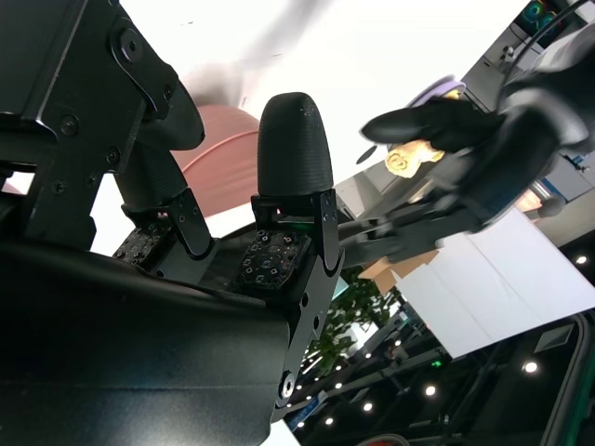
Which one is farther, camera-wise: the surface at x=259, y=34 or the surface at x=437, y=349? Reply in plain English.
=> Of the surface at x=259, y=34 and the surface at x=437, y=349, the one farther from the camera is the surface at x=437, y=349.
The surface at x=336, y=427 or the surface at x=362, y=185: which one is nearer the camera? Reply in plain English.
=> The surface at x=336, y=427 and the surface at x=362, y=185 differ in depth, and the closer of them is the surface at x=362, y=185.
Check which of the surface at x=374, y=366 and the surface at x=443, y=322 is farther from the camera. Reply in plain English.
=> Ranking the surface at x=374, y=366 and the surface at x=443, y=322 by depth, the farther comes out as the surface at x=374, y=366.
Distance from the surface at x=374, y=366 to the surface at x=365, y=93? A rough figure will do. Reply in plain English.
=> Measured point to point, the surface at x=365, y=93 and the surface at x=374, y=366 are 4.8 m apart.
